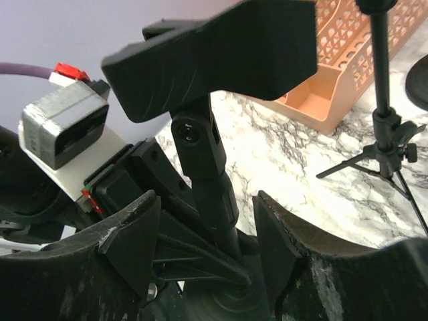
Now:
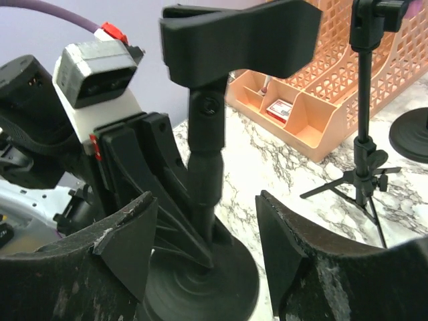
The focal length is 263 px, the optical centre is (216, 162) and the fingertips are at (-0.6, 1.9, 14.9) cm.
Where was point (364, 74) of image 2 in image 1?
[381, 39]
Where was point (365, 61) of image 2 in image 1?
[379, 24]
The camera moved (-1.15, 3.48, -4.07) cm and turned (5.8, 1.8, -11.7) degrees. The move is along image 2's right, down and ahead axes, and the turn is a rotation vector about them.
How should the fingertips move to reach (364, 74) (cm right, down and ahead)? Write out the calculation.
In image 1: (381, 39)
Lens distortion: small
With the camera's turn undone = (381, 39) rotated by (-5.8, -1.8, 11.7) degrees = (382, 105)
Parallax in y = 105 − 74 = 31 px
Pixels from centre = 105 − 162 = -57 px
Depth = (focal length × move down − pixels from centre × move ahead) / parallax = (263 × 3.48 − (-57) × (-4.07)) / 31 = (915.24 − 231.99) / 31 = 683.25 / 31 = 22.0 cm
Right of the camera ≈ 12.6 cm
Down from the camera ≈ -7.5 cm
From the fingertips = (right, down, depth) − fingertips = (12.6, -7.5, 22.0) − (-0.6, 1.9, 14.9) = (13.2, -9.4, 7.1) cm
Between the fingers? no
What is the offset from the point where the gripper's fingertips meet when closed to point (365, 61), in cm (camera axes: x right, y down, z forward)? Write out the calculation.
In image 1: (379, 24)
Lens distortion: small
With the camera's turn undone = (379, 24) rotated by (-5.8, -1.8, 11.7) degrees = (382, 91)
Parallax in y = 91 − 61 = 30 px
Pixels from centre = 91 − 162 = -71 px
Depth = (focal length × move down − pixels from centre × move ahead) / parallax = (263 × 3.48 − (-71) × (-4.07)) / 30 = (915.24 − 288.97) / 30 = 626.27 / 30 = 20.9 cm
Right of the camera ≈ 12.0 cm
Down from the camera ≈ -8.1 cm
From the fingertips = (right, down, depth) − fingertips = (12.0, -8.1, 20.9) − (-0.6, 1.9, 14.9) = (12.6, -10.0, 6.0) cm
Between the fingers? no
